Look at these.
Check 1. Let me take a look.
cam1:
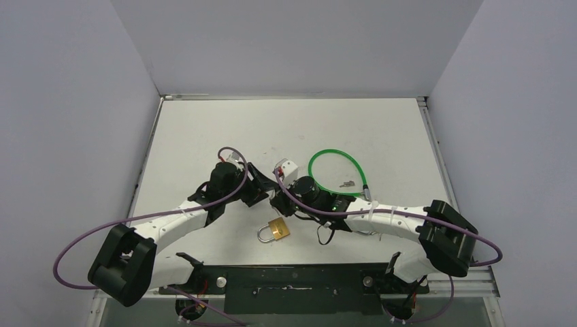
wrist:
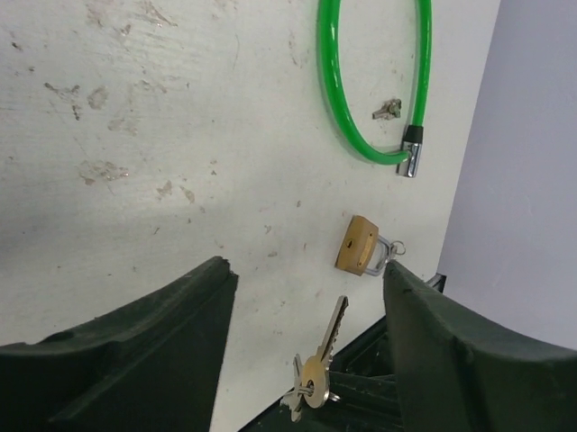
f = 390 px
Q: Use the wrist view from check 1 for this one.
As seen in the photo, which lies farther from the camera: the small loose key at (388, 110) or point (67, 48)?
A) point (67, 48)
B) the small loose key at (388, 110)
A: B
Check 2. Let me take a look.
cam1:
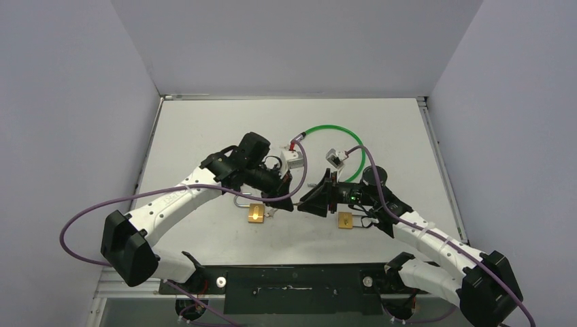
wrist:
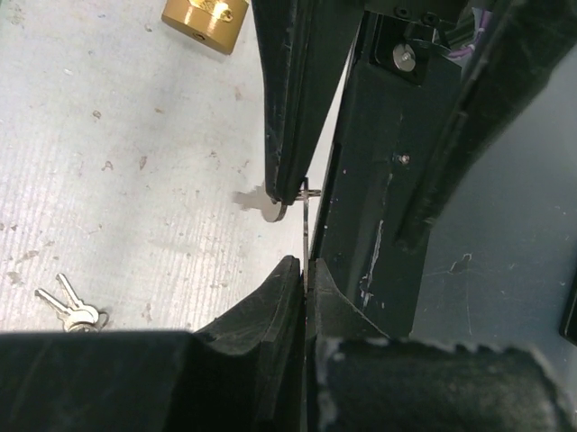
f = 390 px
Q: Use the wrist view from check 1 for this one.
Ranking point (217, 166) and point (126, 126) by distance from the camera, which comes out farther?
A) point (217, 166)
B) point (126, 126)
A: A
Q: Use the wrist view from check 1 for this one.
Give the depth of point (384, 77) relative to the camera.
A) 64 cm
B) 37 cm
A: B
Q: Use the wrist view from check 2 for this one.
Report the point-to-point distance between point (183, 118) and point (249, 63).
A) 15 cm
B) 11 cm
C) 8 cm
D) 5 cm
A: C
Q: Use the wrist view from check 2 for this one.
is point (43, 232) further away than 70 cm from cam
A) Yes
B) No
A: B
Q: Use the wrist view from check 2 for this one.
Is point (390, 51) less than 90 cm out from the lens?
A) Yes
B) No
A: A
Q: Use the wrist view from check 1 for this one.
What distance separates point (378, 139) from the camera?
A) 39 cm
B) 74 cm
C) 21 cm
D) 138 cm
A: A
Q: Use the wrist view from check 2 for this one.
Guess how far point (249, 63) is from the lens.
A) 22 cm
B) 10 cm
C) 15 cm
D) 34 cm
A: D
